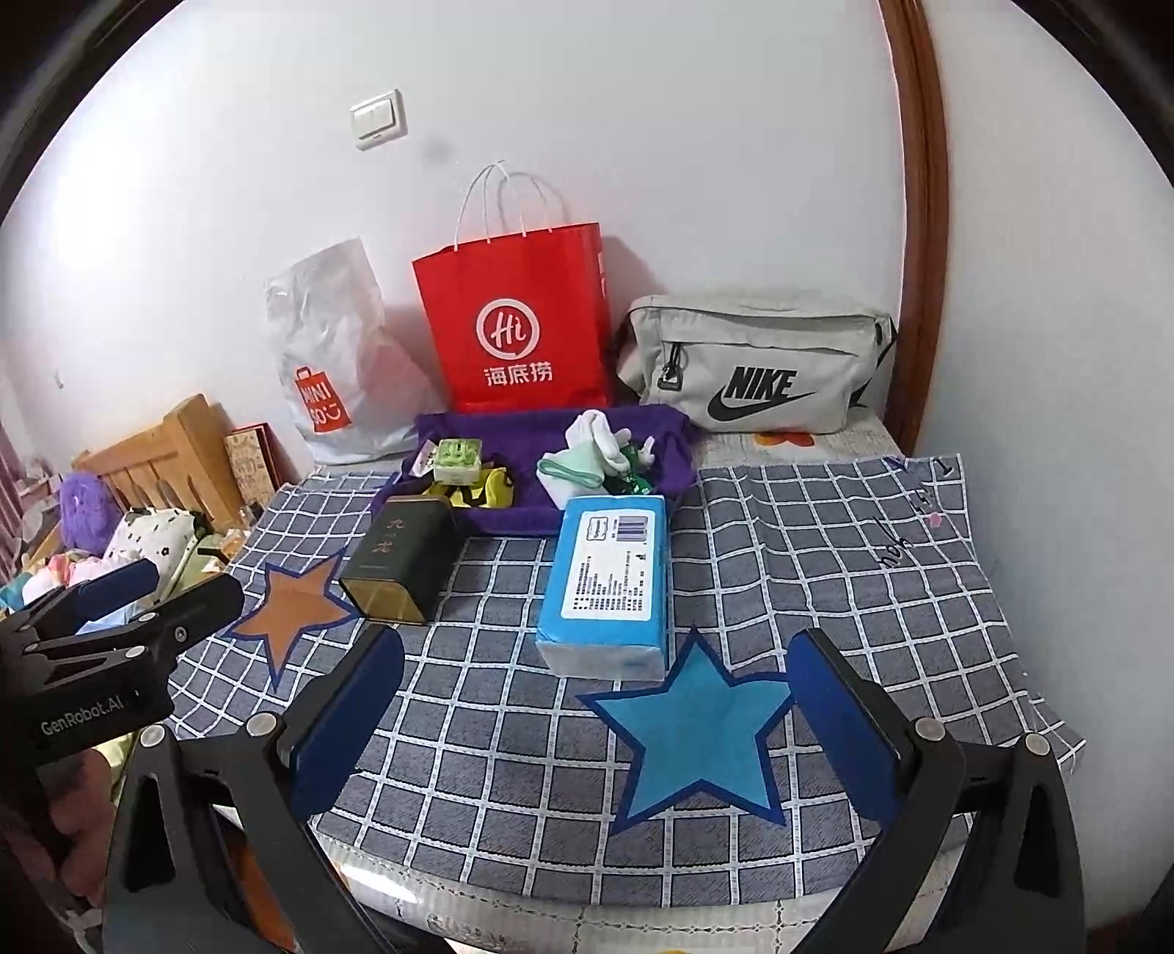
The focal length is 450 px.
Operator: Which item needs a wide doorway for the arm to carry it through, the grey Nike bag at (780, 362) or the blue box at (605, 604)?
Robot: The grey Nike bag.
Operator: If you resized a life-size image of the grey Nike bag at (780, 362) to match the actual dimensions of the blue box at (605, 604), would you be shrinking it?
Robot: Yes.
